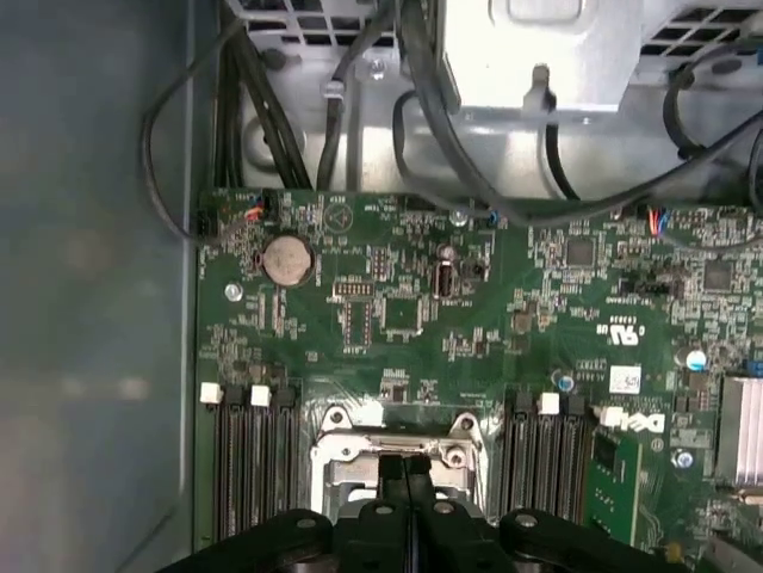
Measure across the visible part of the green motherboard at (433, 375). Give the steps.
Actual size ≈ 22.5 cm
Edges: (197, 367), (721, 385)
Size in pixels = √((721 − 197)² + (385 − 367)²) = 524 px
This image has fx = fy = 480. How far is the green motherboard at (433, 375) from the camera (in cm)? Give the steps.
Depth = focal length × actual size / size in pixels = 480 × 22.5 / 524 = 20.6 cm
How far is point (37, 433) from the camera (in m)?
0.117
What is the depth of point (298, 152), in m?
0.210
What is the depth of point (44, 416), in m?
0.118
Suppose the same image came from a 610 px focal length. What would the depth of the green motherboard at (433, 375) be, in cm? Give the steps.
Depth = focal length × actual size / size in pixels = 610 × 22.5 / 524 = 26.2 cm
